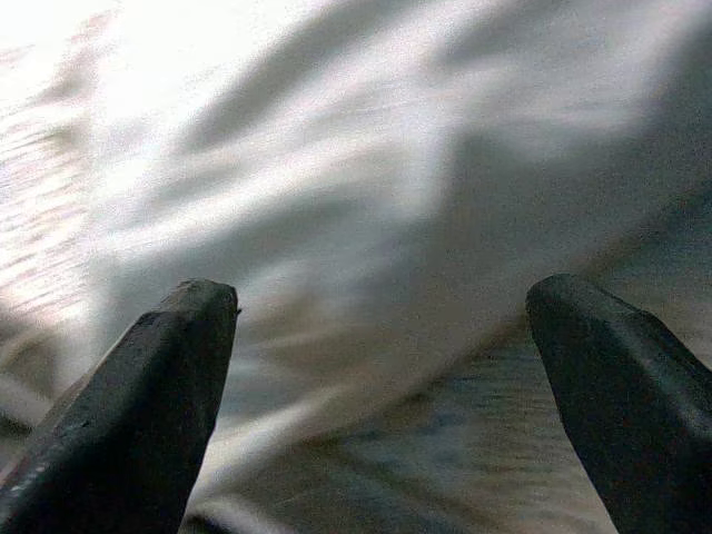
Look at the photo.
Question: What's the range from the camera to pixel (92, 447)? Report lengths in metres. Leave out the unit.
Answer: 0.055

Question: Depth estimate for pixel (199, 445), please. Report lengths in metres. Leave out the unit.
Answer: 0.078

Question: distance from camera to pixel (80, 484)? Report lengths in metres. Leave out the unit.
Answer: 0.053

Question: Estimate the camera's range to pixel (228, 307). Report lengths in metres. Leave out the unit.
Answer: 0.096

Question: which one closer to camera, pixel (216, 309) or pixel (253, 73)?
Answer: pixel (216, 309)

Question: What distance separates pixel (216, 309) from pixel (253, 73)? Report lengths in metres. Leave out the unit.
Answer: 0.080

